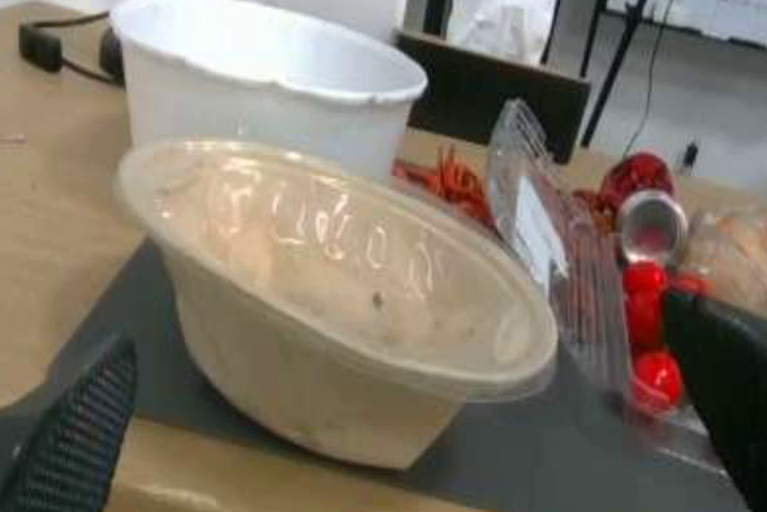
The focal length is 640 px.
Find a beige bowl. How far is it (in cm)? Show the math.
Position in the image: (322, 352)
Edges: (157, 242), (535, 390)
Apparent size = √((535 - 157)² + (390 - 242)²) = 406 px
Real size ≈ 14.1 cm
Depth = focal length × real size / apparent size = 640 × 14.1 / 406 = 22.2 cm
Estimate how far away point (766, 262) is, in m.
0.435
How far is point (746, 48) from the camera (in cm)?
262.0
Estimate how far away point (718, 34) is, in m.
2.363
